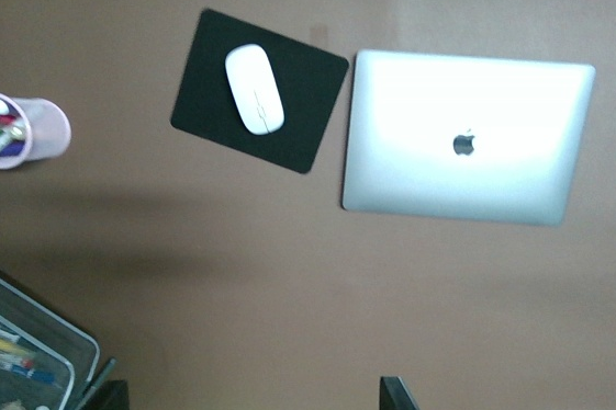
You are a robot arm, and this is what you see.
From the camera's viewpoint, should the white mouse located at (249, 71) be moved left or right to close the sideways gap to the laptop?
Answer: Right.
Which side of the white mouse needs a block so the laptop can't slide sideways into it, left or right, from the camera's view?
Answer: Right.
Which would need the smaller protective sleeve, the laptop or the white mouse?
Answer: The white mouse.
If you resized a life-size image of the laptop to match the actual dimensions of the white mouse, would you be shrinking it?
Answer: Yes.
